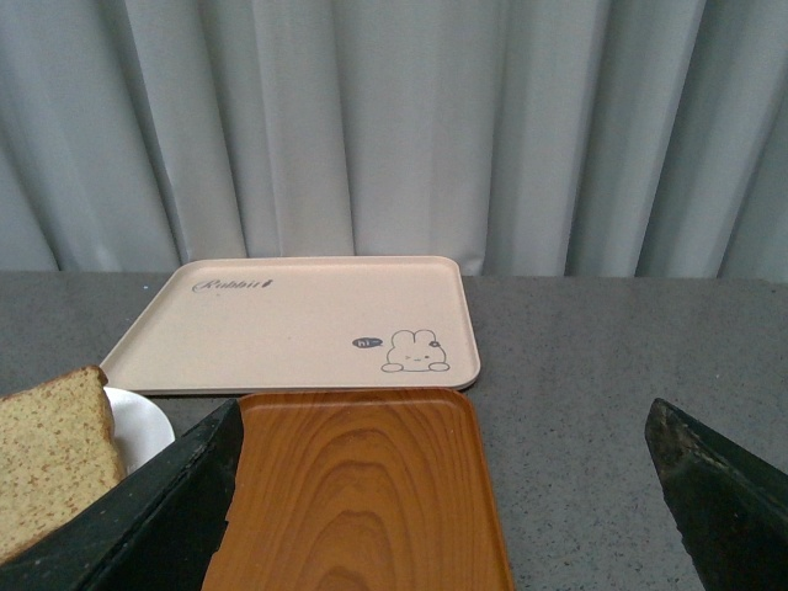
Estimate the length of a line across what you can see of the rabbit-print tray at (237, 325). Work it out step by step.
Actual size ≈ 37.6 cm
Edge pixels: (130, 329), (469, 320)
Size in pixels = √((469 − 130)² + (329 − 320)²) = 339 px
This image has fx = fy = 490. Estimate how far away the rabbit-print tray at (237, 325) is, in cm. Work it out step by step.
Distance from the camera = focal length × actual size ÷ size in pixels = 490 × 37.6 ÷ 339 = 54.3 cm
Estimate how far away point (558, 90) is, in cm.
54.2
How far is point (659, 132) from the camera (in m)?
0.556
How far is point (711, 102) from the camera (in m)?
0.556
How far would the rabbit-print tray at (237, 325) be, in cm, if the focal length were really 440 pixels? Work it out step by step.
Distance from the camera = focal length × actual size ÷ size in pixels = 440 × 37.6 ÷ 339 = 48.8 cm
